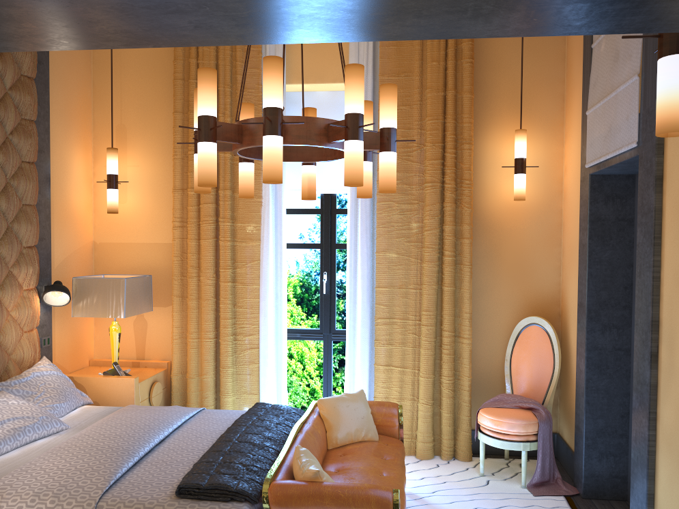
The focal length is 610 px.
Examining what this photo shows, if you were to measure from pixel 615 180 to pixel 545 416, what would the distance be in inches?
66.2

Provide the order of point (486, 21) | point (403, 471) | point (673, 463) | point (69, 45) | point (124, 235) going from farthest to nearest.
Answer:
point (124, 235) > point (403, 471) > point (673, 463) > point (69, 45) > point (486, 21)

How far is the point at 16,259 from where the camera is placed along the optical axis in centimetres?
409

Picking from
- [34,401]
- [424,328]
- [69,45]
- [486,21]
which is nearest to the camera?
[486,21]

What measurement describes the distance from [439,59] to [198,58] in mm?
1908

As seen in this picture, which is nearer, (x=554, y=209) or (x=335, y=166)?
(x=554, y=209)

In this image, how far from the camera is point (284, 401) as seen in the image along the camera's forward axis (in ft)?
16.3

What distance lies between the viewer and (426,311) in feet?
15.4

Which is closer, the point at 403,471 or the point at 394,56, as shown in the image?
the point at 403,471

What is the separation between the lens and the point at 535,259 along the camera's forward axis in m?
4.80

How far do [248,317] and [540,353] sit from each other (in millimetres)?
2305

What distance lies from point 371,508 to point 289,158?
6.09 ft

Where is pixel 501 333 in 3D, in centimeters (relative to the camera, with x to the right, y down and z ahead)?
(130, 63, 484)

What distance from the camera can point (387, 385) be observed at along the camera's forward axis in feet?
15.8

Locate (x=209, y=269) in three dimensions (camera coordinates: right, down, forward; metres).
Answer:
(-1.04, 0.12, 4.88)

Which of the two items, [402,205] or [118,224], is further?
[118,224]

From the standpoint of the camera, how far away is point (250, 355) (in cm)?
493

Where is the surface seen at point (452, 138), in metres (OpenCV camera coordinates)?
(0.87, -0.89, 4.66)

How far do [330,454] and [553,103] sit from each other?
10.4ft

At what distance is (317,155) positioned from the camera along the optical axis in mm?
3352

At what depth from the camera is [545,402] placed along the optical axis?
14.7ft

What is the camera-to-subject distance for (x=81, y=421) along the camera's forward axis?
3901 millimetres

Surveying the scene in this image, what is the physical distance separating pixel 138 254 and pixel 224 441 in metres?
2.41
